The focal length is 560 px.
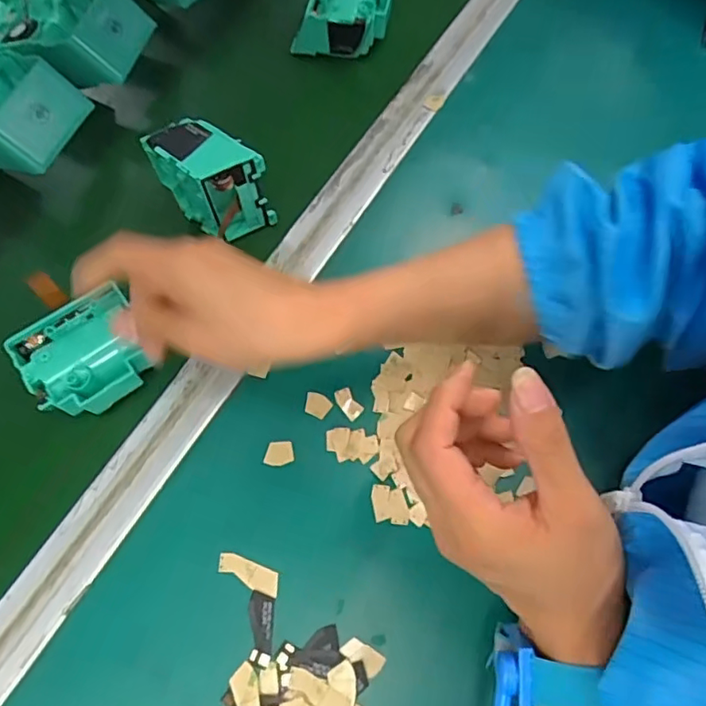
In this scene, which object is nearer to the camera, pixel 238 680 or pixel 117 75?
pixel 238 680

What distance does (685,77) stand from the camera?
51.8 centimetres

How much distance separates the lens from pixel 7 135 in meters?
0.400

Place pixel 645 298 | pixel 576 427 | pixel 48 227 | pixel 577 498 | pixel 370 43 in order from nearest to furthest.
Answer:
pixel 577 498 → pixel 645 298 → pixel 576 427 → pixel 48 227 → pixel 370 43

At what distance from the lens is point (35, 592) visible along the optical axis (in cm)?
31.6

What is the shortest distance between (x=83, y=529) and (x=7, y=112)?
0.969 ft

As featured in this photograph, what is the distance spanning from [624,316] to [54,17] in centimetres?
51.9

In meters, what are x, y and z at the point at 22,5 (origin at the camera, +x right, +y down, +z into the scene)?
(-0.287, -0.303, 0.484)

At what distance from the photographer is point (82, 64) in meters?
0.443

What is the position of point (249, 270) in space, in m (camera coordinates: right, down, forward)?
(-0.052, -0.042, 0.284)

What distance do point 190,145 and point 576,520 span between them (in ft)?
1.007

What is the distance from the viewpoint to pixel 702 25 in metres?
0.485

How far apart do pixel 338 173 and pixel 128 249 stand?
0.197 meters

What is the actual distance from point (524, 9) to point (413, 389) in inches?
13.71

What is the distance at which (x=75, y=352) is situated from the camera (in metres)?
0.340

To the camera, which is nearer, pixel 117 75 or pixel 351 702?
pixel 351 702

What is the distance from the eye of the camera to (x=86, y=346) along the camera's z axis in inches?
13.46

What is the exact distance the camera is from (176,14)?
0.496m

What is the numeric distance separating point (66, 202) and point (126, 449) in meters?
0.209

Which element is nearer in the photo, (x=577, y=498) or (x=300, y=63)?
(x=577, y=498)

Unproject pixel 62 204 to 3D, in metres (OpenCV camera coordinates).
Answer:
(-0.223, -0.114, 0.430)

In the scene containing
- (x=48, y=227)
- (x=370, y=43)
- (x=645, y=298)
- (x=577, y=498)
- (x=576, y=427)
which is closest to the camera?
(x=577, y=498)

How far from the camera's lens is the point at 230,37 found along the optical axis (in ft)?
1.605
